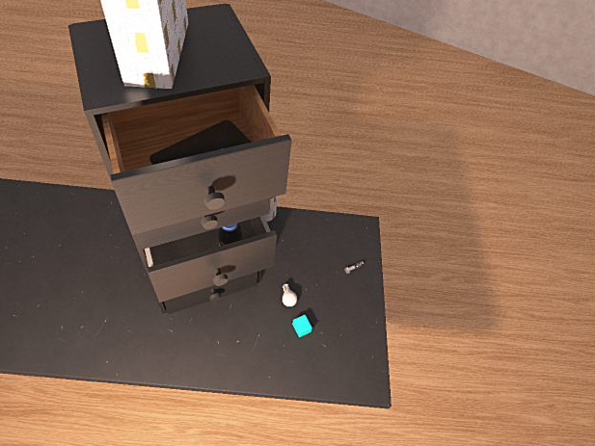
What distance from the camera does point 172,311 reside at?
1097 mm

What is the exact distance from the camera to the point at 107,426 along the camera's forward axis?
161.8 cm

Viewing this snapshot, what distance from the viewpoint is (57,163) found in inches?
88.88

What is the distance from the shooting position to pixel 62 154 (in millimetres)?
2292

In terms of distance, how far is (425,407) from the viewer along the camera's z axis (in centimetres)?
175.8

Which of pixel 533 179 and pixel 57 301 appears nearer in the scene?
pixel 57 301

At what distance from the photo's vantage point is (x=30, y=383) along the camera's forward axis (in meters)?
1.670

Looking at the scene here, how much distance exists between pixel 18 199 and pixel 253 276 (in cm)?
73.6

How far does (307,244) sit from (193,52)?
71.7 cm

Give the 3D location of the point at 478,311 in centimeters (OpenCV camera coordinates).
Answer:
(80.8, 39.5, 200.8)

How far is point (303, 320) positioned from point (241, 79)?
66.5 centimetres

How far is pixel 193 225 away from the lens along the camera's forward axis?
2.473 ft

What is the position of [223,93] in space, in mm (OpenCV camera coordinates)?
(-127, -221, 740)

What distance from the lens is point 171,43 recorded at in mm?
579

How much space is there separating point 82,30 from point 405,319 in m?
1.683

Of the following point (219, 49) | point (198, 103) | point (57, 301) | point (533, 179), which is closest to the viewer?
point (219, 49)

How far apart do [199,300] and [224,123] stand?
0.525 m

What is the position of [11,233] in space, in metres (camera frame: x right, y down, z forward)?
(-0.784, 0.029, 1.198)

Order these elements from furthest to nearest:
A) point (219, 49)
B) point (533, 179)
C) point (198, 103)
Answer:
point (533, 179), point (198, 103), point (219, 49)

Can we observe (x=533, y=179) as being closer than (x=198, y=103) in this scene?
No

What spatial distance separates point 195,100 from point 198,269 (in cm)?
29.7

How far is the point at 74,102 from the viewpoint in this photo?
8.257 ft
